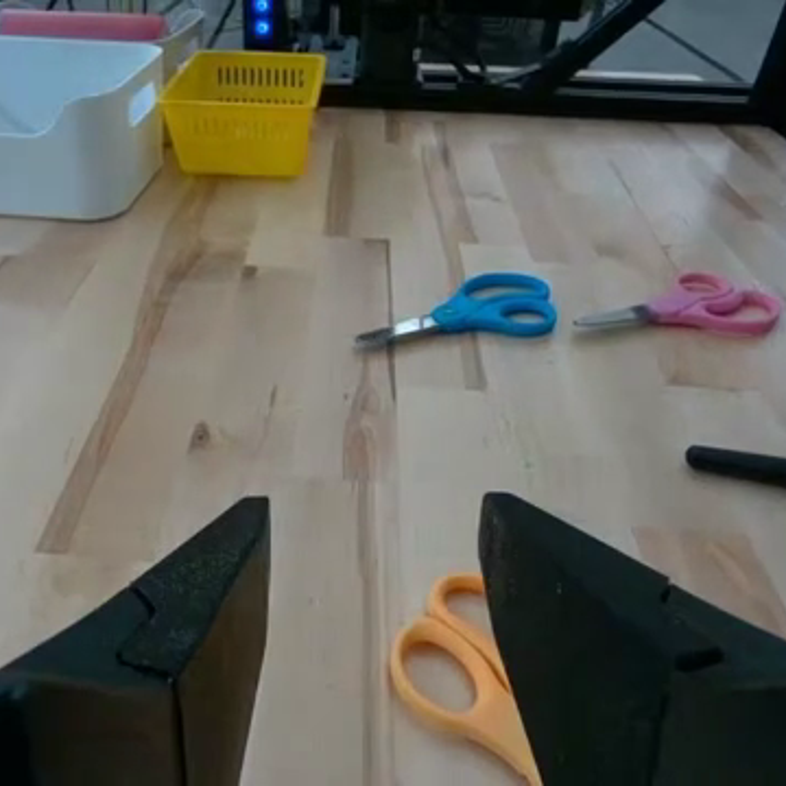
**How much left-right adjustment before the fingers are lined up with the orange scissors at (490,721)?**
Right by 40 millimeters.

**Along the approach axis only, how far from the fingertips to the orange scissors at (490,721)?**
63 millimeters.

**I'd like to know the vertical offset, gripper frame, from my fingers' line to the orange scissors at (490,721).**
Down by 101 millimeters.

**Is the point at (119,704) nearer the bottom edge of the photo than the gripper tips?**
Yes.

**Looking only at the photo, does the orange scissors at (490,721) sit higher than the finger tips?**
No.

